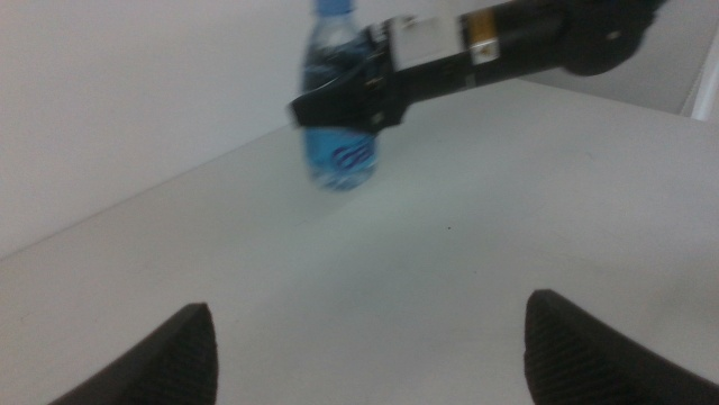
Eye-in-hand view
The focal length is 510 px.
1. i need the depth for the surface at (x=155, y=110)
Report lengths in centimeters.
61 centimeters
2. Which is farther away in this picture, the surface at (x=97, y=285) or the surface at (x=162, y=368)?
the surface at (x=97, y=285)
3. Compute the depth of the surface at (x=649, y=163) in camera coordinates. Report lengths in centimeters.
56 centimeters
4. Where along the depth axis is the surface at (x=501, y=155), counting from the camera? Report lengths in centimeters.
62 centimeters
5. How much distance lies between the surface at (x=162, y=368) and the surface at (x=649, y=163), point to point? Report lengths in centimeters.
60 centimeters
